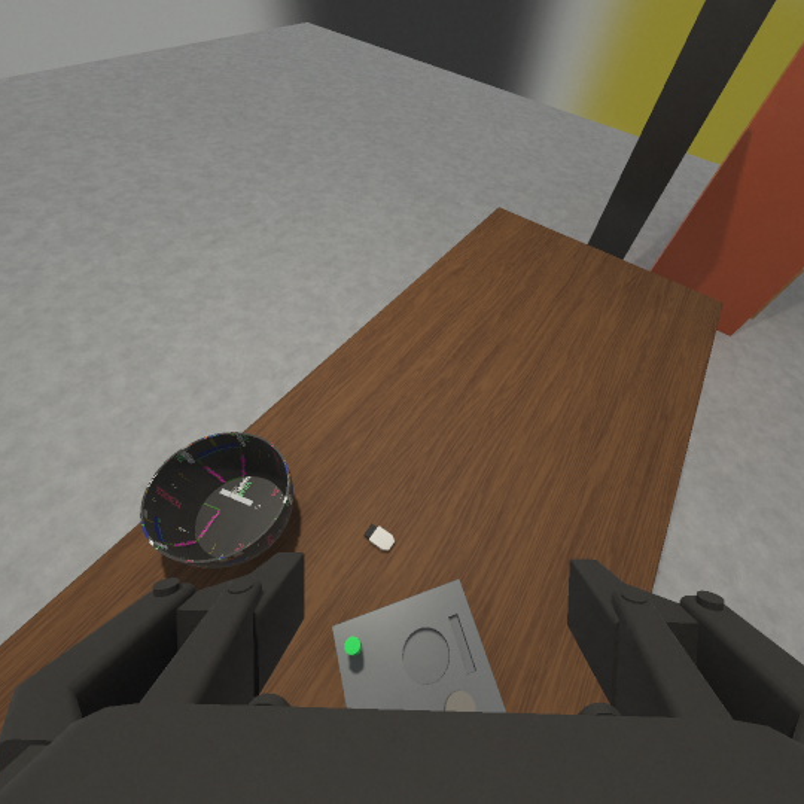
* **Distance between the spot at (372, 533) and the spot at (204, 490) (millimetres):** 199 millimetres
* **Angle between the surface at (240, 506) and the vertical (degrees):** 90 degrees
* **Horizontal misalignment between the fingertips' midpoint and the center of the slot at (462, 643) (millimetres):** 63 millimetres
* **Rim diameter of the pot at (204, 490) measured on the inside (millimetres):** 128 millimetres
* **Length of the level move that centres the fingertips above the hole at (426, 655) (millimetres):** 29 millimetres
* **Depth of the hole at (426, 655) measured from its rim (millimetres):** 8 millimetres
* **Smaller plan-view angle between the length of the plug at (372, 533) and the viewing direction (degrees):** 59 degrees
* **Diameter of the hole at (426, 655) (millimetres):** 46 millimetres
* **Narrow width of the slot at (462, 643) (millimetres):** 10 millimetres
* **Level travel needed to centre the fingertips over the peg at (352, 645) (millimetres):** 40 millimetres
